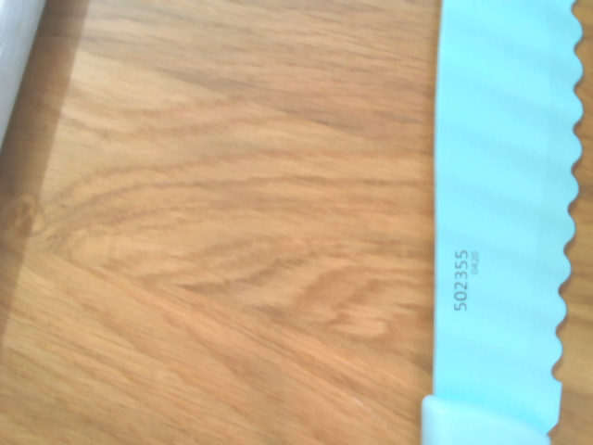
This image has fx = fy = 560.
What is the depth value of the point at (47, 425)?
0.138m.
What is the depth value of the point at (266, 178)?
0.139m.
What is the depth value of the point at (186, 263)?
0.139m.
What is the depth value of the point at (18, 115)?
0.135m.
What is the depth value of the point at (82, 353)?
0.138m.
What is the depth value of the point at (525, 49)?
0.136m.
